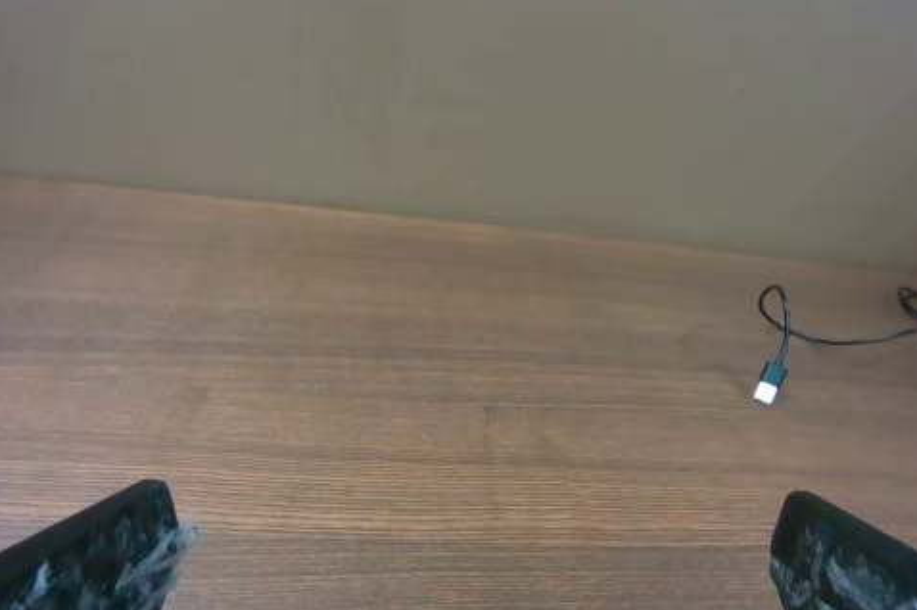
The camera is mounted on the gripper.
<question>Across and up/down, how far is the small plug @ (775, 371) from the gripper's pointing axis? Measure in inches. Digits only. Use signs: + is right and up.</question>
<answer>(+8.3, -6.9)</answer>
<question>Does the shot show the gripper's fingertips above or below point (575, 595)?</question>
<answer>above</answer>
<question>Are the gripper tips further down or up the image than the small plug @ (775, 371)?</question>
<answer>down</answer>
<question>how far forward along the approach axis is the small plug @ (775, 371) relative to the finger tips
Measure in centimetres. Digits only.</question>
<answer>31.2</answer>
